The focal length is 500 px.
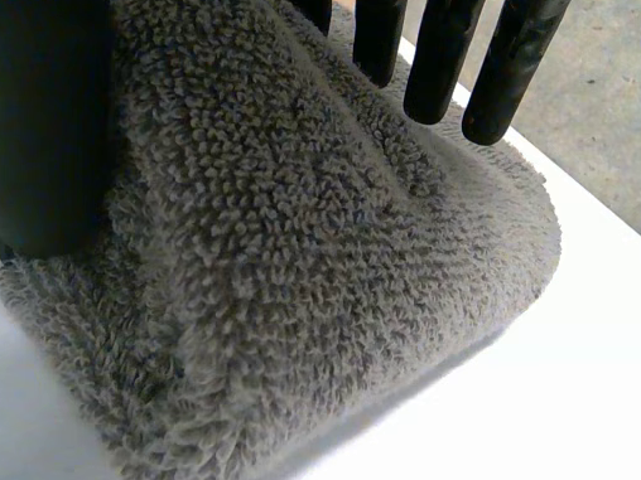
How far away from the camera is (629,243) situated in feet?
1.596

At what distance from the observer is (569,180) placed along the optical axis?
60.1 cm

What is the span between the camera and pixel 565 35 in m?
0.642

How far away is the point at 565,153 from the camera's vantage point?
2.103ft

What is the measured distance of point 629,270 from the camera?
1.285 ft

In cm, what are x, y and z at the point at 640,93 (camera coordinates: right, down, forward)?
(36.9, -17.0, 58.4)

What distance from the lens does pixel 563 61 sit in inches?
25.38

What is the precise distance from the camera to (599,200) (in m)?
0.609

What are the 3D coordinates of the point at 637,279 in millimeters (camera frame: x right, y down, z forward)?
(237, 29, 385)

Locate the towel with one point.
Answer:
(297, 287)

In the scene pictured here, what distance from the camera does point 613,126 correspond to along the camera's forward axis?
603 millimetres
